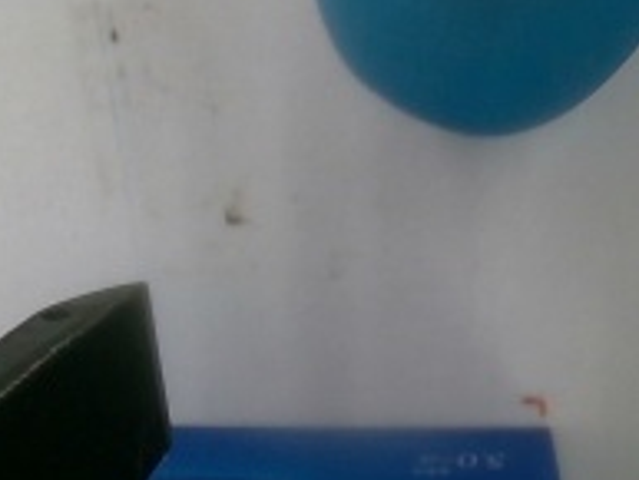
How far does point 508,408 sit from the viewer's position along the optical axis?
27.2cm

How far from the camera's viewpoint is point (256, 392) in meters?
0.293

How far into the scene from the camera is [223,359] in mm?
293

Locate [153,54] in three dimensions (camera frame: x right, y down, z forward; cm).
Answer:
(-5.7, -6.6, 27.5)

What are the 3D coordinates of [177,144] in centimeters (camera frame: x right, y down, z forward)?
(-5.0, -3.5, 27.9)

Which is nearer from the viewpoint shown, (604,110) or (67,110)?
(604,110)

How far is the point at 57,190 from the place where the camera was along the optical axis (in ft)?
0.963

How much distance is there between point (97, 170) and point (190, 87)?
0.048m

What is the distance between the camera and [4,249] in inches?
11.93

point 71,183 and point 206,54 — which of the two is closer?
point 206,54

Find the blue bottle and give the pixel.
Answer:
(504, 1)

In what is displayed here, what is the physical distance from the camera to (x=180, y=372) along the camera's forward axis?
298 millimetres

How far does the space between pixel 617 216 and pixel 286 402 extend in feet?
0.484

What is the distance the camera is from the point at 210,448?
28.0 centimetres

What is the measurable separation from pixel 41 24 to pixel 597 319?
22.9cm

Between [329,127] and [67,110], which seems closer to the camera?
[329,127]

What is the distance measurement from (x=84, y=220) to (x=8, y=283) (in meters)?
0.043

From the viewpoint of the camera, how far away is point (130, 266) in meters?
0.293
